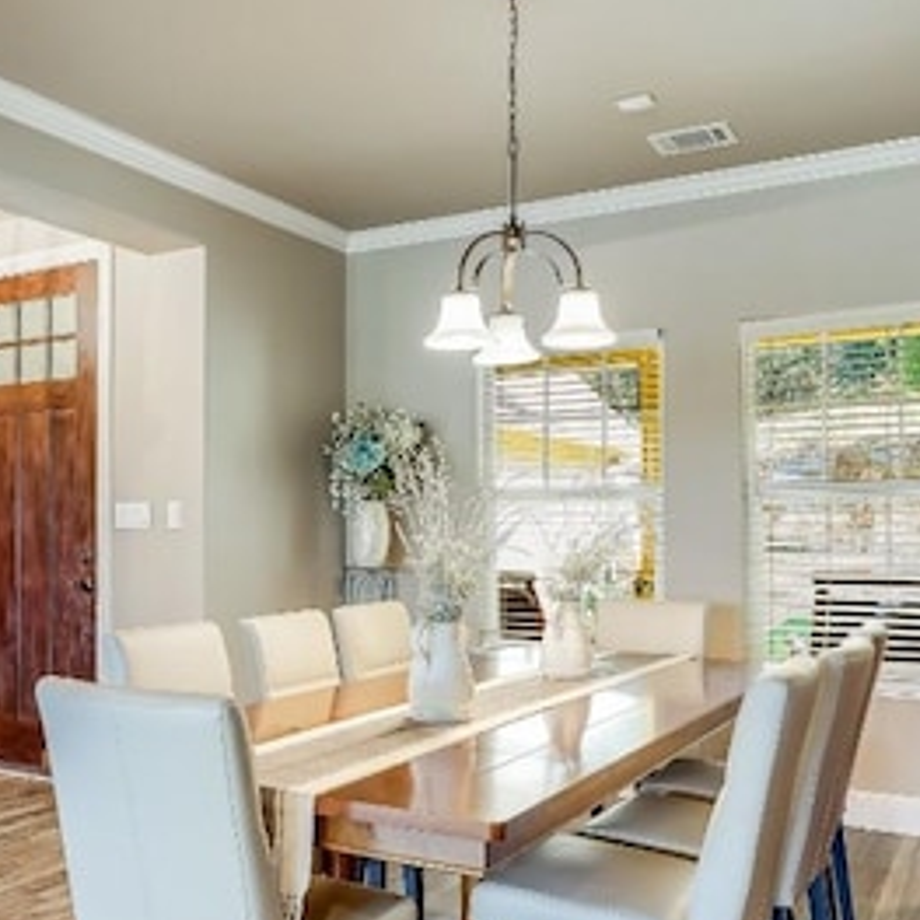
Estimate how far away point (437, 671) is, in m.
2.791
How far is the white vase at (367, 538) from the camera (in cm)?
567.2
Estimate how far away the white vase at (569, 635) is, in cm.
359.4
